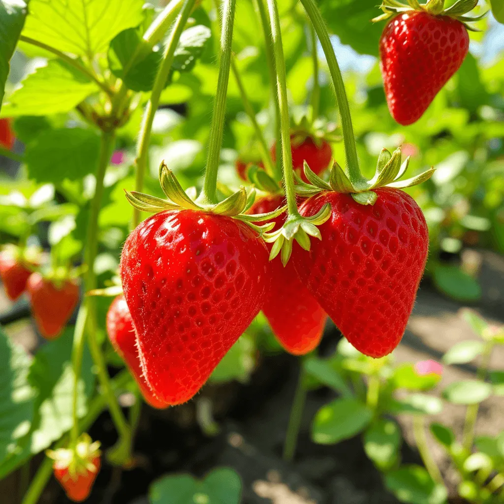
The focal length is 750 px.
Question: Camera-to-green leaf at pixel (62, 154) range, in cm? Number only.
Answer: 30.1

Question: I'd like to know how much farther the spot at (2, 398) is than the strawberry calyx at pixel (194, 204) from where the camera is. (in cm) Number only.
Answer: 15.4

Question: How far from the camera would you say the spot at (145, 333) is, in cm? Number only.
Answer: 18.4

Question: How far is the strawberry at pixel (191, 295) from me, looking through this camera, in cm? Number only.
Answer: 17.8

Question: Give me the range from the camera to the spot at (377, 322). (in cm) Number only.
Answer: 18.6

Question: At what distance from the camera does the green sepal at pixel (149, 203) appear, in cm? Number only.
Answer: 18.1

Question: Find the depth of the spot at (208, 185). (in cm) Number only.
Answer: 17.7

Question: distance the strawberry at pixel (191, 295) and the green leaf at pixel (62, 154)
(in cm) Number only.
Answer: 14.7

